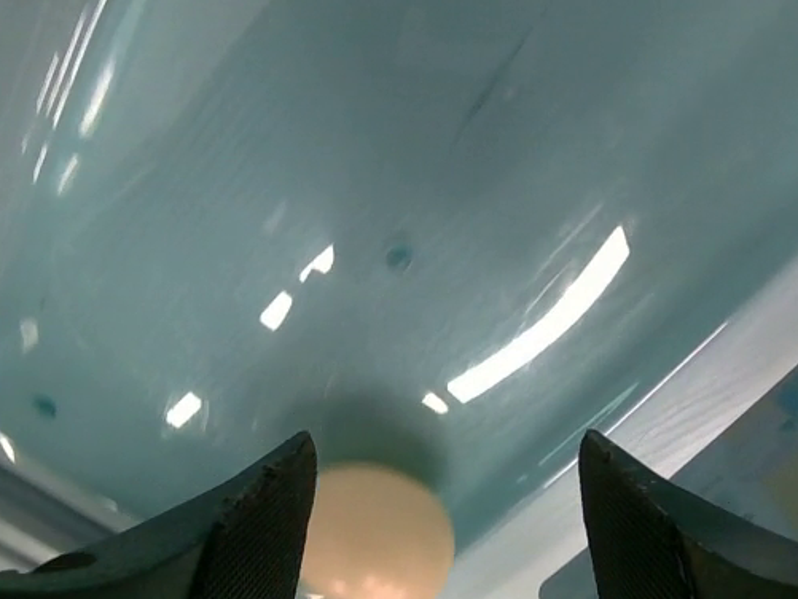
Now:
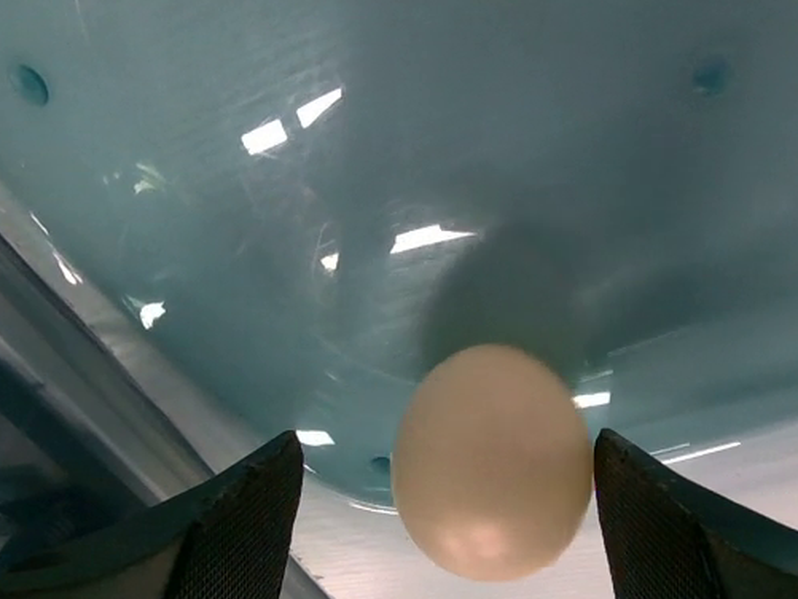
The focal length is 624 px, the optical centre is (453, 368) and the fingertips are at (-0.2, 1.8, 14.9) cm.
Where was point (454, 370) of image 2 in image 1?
[347, 473]
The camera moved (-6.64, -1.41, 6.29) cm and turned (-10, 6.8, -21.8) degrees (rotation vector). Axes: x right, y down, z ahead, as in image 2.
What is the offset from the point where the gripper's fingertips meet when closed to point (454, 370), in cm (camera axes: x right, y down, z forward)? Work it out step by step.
In image 1: (347, 473)
Lens distortion: small
Without the rotation = (347, 473) rotated by (10, -6.8, 21.8) degrees = (260, 305)
Disparity in x = 260 - 454 = -194 px
Pixels from centre = 260 - 453 = -193 px
Depth = (focal length * move right - pixels from centre * move ahead) / disparity = (624 * (-6.64) - (-193) * 6.29) / (-194) = (-4143.36 - (-1213.97)) / (-194) = -2929.39 / (-194) = 15.1 cm
Right of the camera = (x - centre x) * depth / focal length = (454 - 453) * 15.1 / 624 = 0.0 cm
Down from the camera = (y - centre y) * depth / focal length = (370 - 368) * 15.1 / 624 = 0.0 cm
Offset = (right, down, depth) - fingertips = (0.0, 0.0, 15.1) - (-0.2, 1.8, 14.9) = (0.2, -1.8, 0.2) cm
Would closing now pinch that exact spot? maybe
